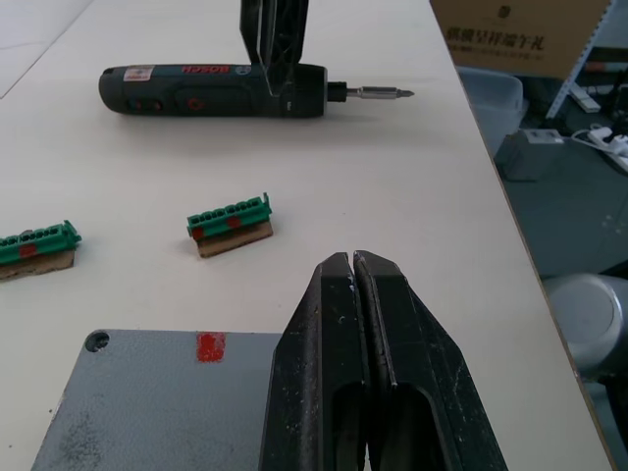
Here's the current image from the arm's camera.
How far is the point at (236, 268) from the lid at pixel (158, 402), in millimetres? 104 millimetres.
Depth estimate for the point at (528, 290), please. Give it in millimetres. 208 millimetres.
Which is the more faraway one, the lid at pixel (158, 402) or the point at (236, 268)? The point at (236, 268).
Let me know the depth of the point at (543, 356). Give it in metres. 0.185 metres.
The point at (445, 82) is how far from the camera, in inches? 13.4 inches.
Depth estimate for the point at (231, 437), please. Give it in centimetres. 10.9 centimetres.
